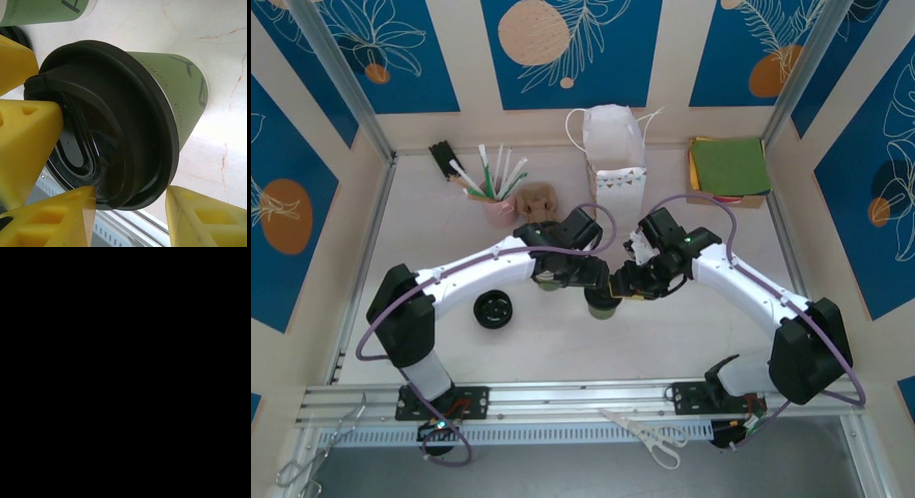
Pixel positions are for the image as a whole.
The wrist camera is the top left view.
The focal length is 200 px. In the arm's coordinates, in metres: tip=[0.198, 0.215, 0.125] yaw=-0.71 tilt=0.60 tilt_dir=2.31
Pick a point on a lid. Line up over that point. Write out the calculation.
Lid: at (119, 118)
Going straight down, the gripper lands at: (131, 195)
Gap right in the image ~ 0.000 m
Gap up in the image ~ 0.040 m
Image right, in the arm's axes = (cos(yaw), sin(yaw)) = (cos(-0.71), sin(-0.71)) = (0.758, -0.652)
Image up, in the arm's axes = (-sin(yaw), cos(yaw)) = (0.652, 0.758)
Move = gap right * image right + gap up * image up = 0.000 * (0.758, -0.652) + 0.040 * (0.652, 0.758) = (0.026, 0.030) m
Target = tip + move = (0.198, 0.215) + (0.026, 0.030) = (0.224, 0.245) m
Distance to move = sqrt(0.026**2 + 0.030**2) = 0.040 m
Already lined up (within 0.02 m)? 0.040 >= 0.02, so no
